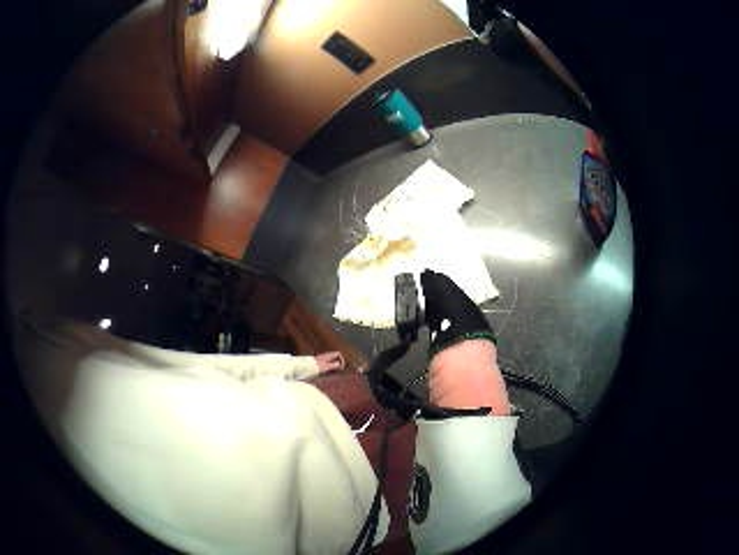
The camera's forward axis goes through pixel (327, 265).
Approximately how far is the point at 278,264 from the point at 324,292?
524 millimetres

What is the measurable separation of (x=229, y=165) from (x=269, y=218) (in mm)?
357

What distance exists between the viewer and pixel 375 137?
0.551 meters

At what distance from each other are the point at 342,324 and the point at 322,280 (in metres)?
0.189

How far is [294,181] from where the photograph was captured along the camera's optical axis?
0.952 meters

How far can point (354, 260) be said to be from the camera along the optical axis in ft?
1.458

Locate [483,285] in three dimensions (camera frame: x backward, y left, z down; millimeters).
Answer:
(-217, -238, 31)

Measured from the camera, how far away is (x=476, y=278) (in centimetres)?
22.9

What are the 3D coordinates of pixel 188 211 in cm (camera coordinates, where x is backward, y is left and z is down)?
(-72.4, 69.6, -26.9)

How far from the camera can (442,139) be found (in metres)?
0.369

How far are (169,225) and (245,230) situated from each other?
1.334ft

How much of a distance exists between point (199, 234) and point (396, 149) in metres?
0.948

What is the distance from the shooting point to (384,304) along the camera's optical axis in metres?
0.370

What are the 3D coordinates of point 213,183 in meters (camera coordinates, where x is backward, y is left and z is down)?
(-0.755, 0.576, -0.413)

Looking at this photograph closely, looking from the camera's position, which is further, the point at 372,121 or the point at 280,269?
the point at 280,269

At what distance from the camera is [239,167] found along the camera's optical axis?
2.611 ft

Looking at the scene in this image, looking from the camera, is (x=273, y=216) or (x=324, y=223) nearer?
(x=324, y=223)

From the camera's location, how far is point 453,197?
11.57 inches

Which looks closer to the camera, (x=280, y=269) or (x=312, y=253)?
(x=312, y=253)

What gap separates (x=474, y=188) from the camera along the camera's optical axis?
10.76 inches

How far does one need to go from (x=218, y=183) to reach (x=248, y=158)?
8.16 inches
